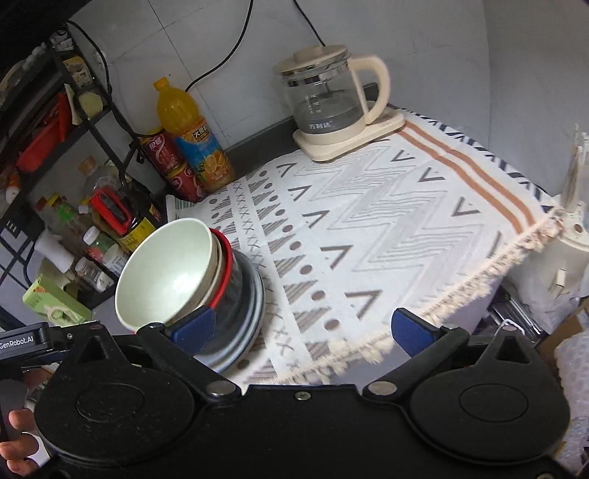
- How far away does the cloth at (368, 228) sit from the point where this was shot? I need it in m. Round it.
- 0.38 meters
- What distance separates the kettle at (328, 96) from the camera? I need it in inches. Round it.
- 17 inches
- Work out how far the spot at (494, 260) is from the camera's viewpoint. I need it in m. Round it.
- 0.29 meters
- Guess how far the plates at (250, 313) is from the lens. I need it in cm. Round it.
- 30 centimeters
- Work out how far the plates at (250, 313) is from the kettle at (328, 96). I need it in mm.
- 376 millimeters
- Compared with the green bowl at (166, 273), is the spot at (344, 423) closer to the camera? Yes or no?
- yes
